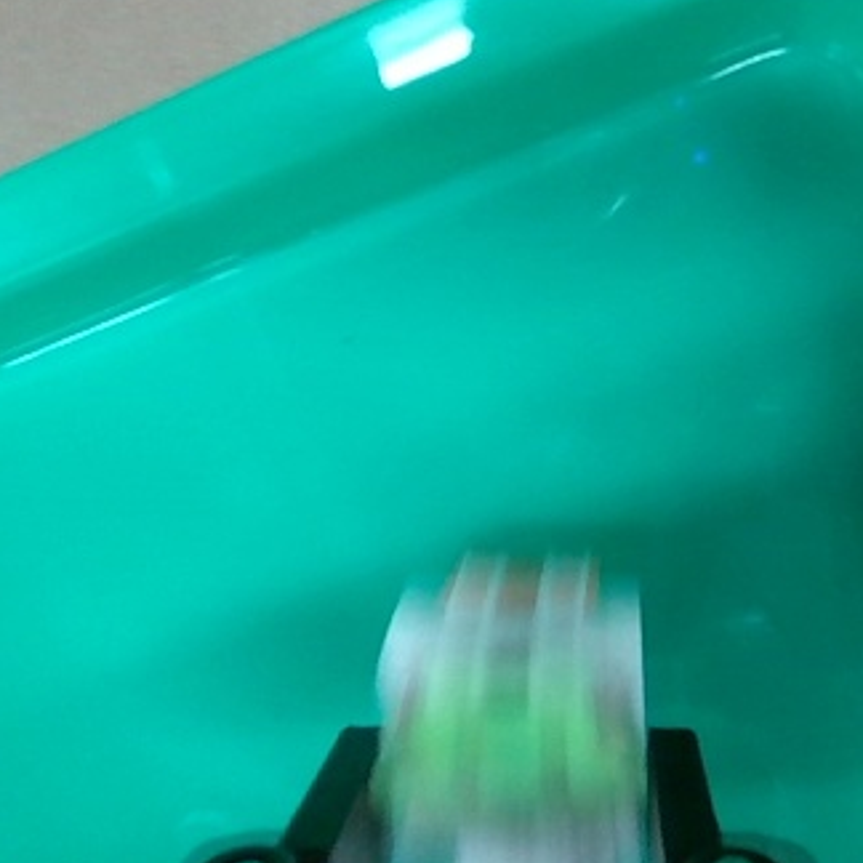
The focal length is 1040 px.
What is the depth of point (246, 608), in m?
0.199
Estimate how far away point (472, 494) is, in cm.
18.4
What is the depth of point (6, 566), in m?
0.203
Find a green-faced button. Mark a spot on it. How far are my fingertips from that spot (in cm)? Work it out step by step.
Where the fingertips would meet: at (516, 788), depth ≈ 16.4 cm
Green-faced button: at (512, 744), depth ≈ 13.9 cm
Forward = object depth − fingertip depth = 13.9 − 16.4 = -2.5 cm
Right of the fingertips ≈ 0.1 cm
Down from the fingertips ≈ -1.5 cm
Straight-line distance = √(forward² + right² + down²) = √((-2.5)² + 0.1² + (-1.5)²) = 2.9 cm
